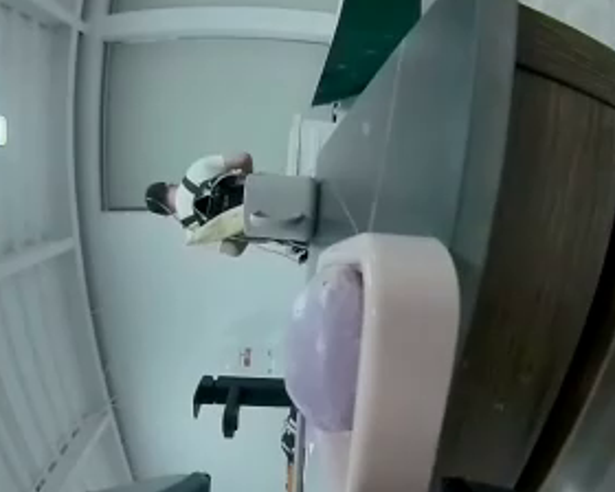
Find the depth of the surface at (260, 343). (in metres)

3.07

How far is the surface at (260, 343) from the surface at (49, 152), in metres?

2.67

How far are the surface at (119, 308) and the surface at (236, 479) from each other, in metres?

2.64

How far into the scene is the surface at (119, 308), counting from the camera, in metres?

3.10

